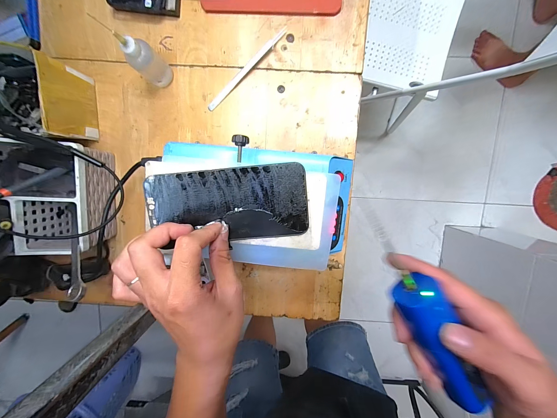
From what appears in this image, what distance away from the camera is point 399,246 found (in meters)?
1.100

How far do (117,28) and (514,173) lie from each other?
139.6 centimetres

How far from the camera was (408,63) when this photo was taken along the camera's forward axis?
0.609m

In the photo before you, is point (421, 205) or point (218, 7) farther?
point (421, 205)

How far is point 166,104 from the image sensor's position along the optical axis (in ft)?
1.210

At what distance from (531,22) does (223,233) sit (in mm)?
1341

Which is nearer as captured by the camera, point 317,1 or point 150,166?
point 150,166

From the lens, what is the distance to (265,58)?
0.353 metres

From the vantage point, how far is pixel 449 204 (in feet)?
3.489

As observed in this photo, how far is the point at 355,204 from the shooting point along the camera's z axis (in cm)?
109.2

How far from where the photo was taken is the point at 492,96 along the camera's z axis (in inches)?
36.81

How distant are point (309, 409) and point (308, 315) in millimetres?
151

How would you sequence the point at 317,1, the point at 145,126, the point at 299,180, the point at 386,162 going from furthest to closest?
the point at 386,162, the point at 145,126, the point at 317,1, the point at 299,180

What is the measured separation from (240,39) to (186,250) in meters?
0.320

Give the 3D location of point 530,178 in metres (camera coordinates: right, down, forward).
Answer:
(1.062, -0.129, 1.012)

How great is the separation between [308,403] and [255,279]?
0.184 m

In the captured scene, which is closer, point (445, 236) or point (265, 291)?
point (265, 291)

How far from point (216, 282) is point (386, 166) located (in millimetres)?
1012

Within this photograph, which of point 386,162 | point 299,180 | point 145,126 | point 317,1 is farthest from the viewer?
point 386,162

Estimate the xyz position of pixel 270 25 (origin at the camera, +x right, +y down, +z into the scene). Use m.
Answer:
(-0.011, -0.264, 0.346)

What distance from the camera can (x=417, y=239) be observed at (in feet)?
3.617

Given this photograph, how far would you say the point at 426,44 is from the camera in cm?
60.1

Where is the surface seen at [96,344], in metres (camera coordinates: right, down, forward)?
(-0.218, 0.162, 0.288)
